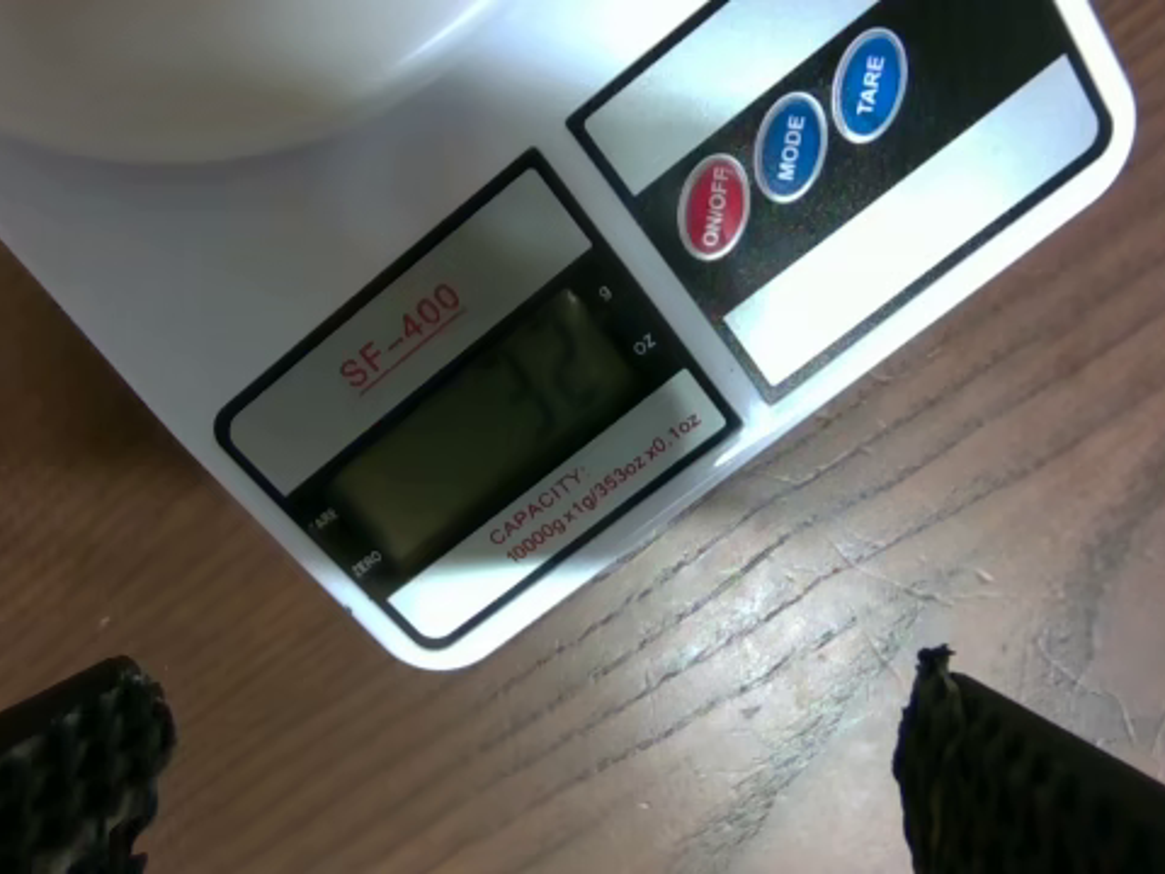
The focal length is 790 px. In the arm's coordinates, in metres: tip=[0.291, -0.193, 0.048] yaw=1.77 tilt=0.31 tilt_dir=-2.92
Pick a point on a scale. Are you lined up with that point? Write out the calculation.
Scale: at (469, 319)
Going straight down, the gripper lands at: (537, 593)
Offset right in the image ≈ -0.011 m
Offset up in the image ≈ 0.048 m
Image right, in the arm's axes = (cos(yaw), sin(yaw)) = (cos(1.77), sin(1.77)) = (-0.198, 0.980)
Image up, in the arm's axes = (-sin(yaw), cos(yaw)) = (-0.980, -0.198)
Move = offset right × image right + offset up × image up = -0.011 × (-0.198, 0.980) + 0.048 × (-0.980, -0.198) = (-0.045, -0.020) m
New position = tip + move = (0.291, -0.193) + (-0.045, -0.020) = (0.246, -0.213) m
Length of the move = √((-0.045)² + (-0.020)²) = 0.049 m
Lined up (within 0.02 m)? 0.049 ≥ 0.02, so no
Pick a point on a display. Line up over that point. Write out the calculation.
Display: at (549, 384)
Going straight down, the gripper lands at: (537, 593)
Offset right in the image ≈ 0.002 m
Offset up in the image ≈ 0.037 m
Image right, in the arm's axes = (cos(yaw), sin(yaw)) = (cos(1.77), sin(1.77)) = (-0.198, 0.980)
Image up, in the arm's axes = (-sin(yaw), cos(yaw)) = (-0.980, -0.198)
Move = offset right × image right + offset up × image up = 0.002 × (-0.198, 0.980) + 0.037 × (-0.980, -0.198) = (-0.037, -0.005) m
New position = tip + move = (0.291, -0.193) + (-0.037, -0.005) = (0.254, -0.198) m
Length of the move = √((-0.037)² + (-0.005)²) = 0.037 m
Already lined up (within 0.02 m)? 0.037 ≥ 0.02, so no
